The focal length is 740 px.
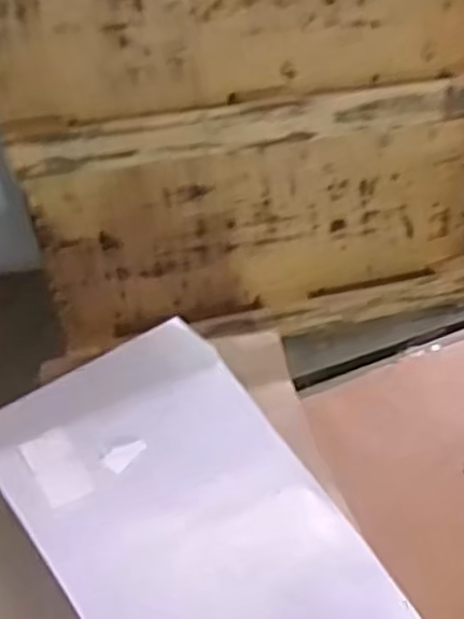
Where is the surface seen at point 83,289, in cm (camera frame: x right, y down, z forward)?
(-35.8, -4.3, 189.6)

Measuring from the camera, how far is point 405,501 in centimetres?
68.8

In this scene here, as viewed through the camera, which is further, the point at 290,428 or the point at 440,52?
the point at 440,52

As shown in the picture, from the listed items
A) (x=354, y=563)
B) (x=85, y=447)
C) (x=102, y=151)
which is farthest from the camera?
(x=102, y=151)

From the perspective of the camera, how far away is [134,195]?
177.5 cm

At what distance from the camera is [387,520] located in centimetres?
67.7

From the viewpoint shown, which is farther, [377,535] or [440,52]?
[440,52]

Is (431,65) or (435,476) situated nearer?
(435,476)

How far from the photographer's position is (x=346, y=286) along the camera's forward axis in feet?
6.62

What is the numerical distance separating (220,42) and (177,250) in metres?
0.50

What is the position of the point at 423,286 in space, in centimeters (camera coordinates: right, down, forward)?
(52.3, -6.0, 198.5)

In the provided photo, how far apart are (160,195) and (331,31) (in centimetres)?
52.2

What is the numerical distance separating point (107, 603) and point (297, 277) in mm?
1446

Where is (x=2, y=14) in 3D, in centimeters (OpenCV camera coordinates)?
(-42.2, -54.6, 153.7)

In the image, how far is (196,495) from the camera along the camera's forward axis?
68.5 centimetres

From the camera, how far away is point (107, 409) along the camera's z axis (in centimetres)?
73.7

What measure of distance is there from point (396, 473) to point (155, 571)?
9.98 inches

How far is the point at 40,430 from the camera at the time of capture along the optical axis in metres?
0.71

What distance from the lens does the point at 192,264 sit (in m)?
1.92

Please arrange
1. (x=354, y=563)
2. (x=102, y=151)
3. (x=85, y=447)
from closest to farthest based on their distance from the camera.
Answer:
(x=354, y=563) → (x=85, y=447) → (x=102, y=151)

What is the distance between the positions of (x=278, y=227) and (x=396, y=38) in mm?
510

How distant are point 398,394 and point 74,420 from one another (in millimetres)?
331

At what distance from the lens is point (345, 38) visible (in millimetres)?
1692
